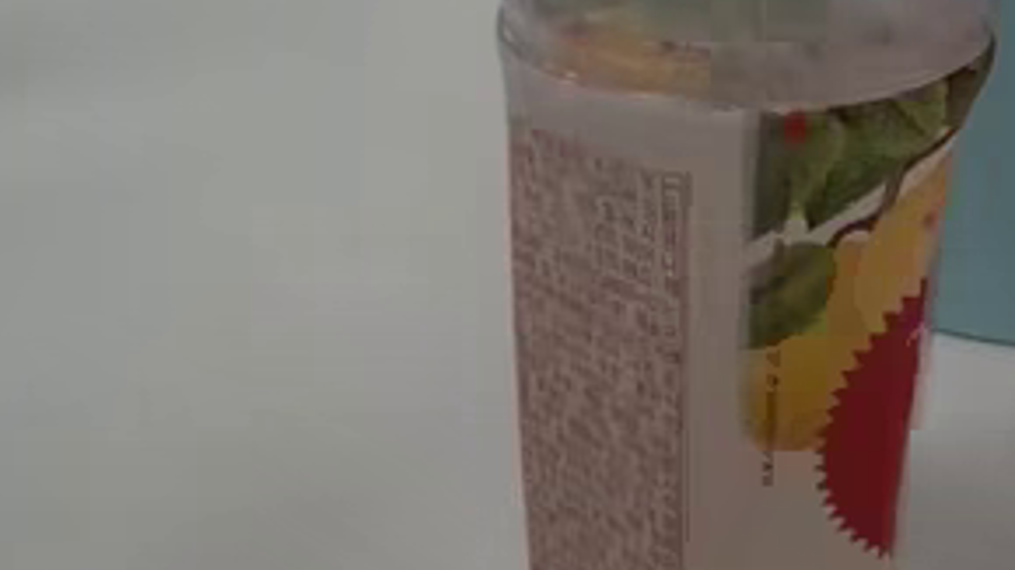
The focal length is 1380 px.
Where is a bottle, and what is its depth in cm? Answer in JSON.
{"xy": [743, 33], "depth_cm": 16.0}
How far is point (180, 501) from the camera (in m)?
0.309
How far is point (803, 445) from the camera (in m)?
0.190
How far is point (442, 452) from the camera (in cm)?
32.3
